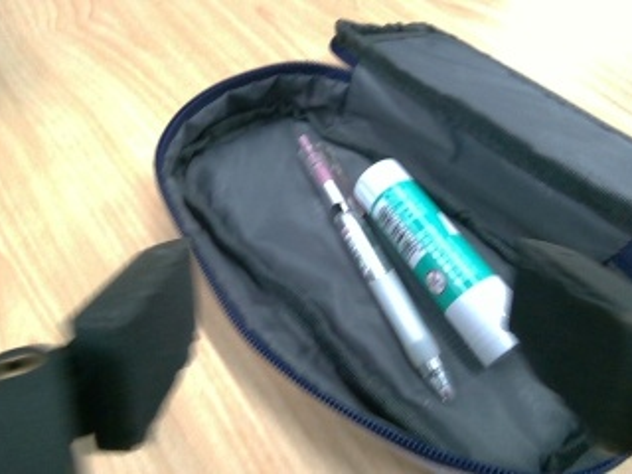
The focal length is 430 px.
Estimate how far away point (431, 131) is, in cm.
20.6
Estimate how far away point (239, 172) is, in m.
0.215
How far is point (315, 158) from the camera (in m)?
0.222
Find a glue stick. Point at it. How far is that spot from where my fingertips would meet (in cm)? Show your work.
Where the fingertips would meet: pixel (351, 261), depth ≈ 11.2 cm
Glue stick: pixel (437, 259), depth ≈ 17.1 cm
Ahead = object depth - fingertip depth = 17.1 - 11.2 = 5.9 cm
Right of the fingertips ≈ 3.9 cm
Down from the fingertips ≈ 0.3 cm
Distance = √(ahead² + right² + down²) = √(5.9² + 3.9² + 0.3²) = 7.1 cm
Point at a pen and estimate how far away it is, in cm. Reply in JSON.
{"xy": [374, 267], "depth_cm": 18.5}
